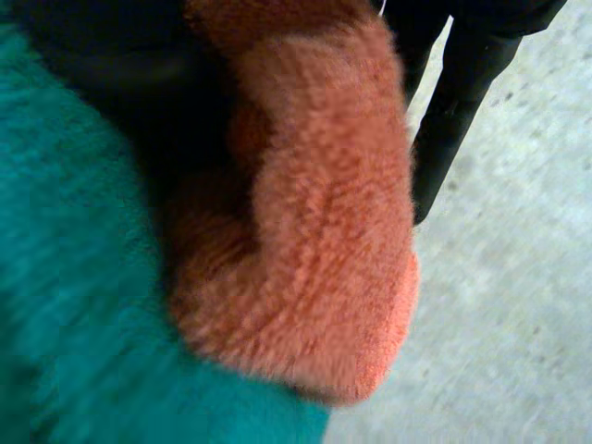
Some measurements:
the point at (575, 416) depth:
48.6 centimetres.
the point at (397, 412) depth:
50.9 centimetres.
the point at (489, 237) depth:
49.5 centimetres.
the point at (541, 189) depth:
48.7 centimetres.
the point at (523, 159) depth:
48.9 centimetres.
